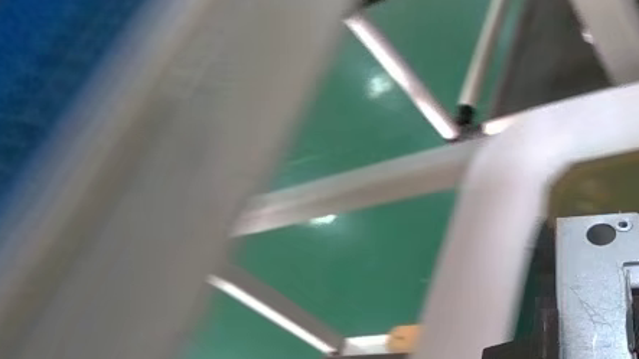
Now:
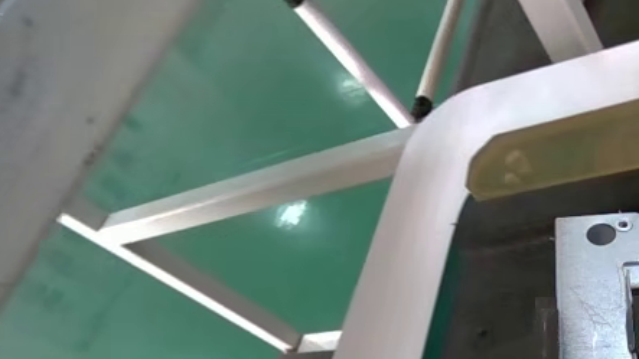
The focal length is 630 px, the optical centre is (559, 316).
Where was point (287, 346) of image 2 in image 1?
[331, 349]
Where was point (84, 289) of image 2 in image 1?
hidden
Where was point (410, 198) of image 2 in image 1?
[477, 217]
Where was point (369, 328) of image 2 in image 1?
[440, 344]
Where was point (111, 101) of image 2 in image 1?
[262, 152]
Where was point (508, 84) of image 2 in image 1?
[572, 106]
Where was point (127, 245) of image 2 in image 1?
hidden
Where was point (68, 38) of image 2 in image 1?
[229, 95]
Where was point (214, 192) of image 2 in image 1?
[271, 200]
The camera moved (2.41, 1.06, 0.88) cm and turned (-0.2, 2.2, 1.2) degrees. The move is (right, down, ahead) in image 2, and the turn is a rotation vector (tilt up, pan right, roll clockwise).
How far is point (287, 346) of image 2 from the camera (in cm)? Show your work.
In image 1: (331, 349)
Lens distortion: small
With the camera's turn undone = (331, 349) rotated by (0.2, -2.2, -1.2) degrees = (304, 352)
Parallax in x = 304 - 287 = 17 px
Pixels from centre = 304 - 559 = -255 px
Depth = (focal length × move right - pixels from centre × move ahead) / parallax = (630 × 2.41 - (-255) × 0.88) / 17 = (1518.3 - (-224.4)) / 17 = 1742.7 / 17 = 102.5 cm
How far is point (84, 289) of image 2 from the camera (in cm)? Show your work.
In image 1: hidden, so can't triangulate
Estimated depth ≈ 82.2 cm
